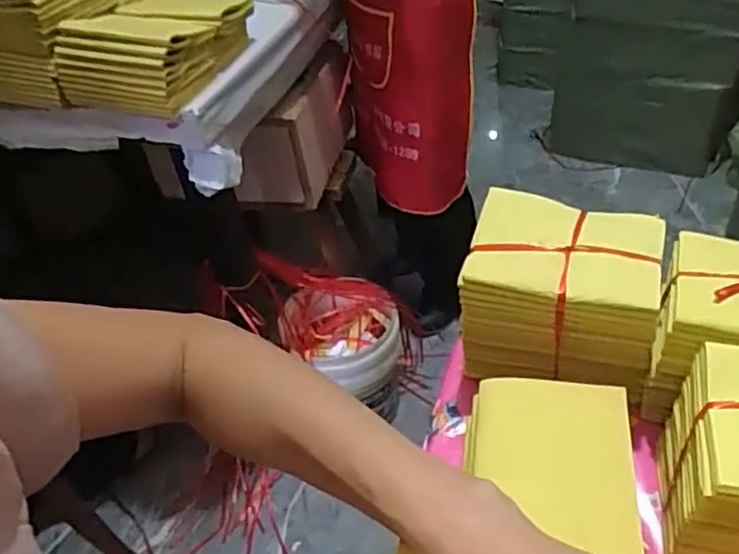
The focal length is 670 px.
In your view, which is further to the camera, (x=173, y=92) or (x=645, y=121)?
(x=645, y=121)

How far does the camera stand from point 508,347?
1.893 ft

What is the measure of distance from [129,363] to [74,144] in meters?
0.743

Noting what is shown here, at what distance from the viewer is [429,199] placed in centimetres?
142.4

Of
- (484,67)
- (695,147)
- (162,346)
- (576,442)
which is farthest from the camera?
(484,67)

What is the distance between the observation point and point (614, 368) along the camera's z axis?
21.84 inches

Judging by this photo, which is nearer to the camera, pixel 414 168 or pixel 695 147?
pixel 414 168

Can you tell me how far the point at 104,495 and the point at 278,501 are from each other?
371 millimetres

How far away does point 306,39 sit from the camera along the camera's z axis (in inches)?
47.44

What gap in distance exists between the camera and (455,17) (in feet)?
4.105

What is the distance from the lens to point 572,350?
1.818ft

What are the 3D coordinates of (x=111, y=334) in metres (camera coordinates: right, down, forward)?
(-0.140, 0.032, 0.388)

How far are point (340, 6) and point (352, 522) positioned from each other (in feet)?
3.395

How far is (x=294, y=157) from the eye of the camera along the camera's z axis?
1.298 m

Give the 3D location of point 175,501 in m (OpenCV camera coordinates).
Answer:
(-0.393, 0.460, 1.416)

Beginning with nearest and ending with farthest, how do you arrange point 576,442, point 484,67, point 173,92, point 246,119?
point 576,442 < point 173,92 < point 246,119 < point 484,67

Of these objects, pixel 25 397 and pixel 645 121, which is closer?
pixel 25 397

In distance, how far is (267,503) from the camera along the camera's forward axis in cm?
137.9

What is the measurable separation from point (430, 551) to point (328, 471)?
0.241 feet

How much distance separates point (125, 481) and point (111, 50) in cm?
93.8

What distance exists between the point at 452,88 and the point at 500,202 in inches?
30.00

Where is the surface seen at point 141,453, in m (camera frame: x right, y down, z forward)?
(-0.494, 0.388, 1.528)

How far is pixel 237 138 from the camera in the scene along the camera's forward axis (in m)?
1.254
